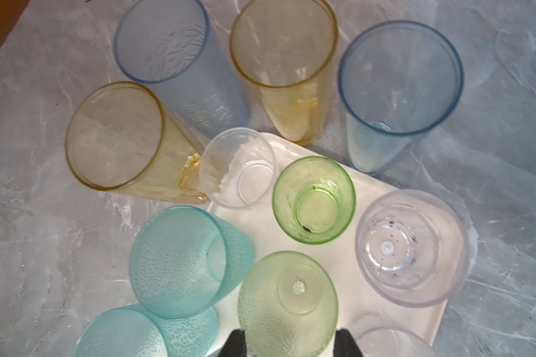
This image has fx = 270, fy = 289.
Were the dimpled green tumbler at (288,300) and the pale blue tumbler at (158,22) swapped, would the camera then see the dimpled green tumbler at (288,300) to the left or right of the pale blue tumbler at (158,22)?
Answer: left
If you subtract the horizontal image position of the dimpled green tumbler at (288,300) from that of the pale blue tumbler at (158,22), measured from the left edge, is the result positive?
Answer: no
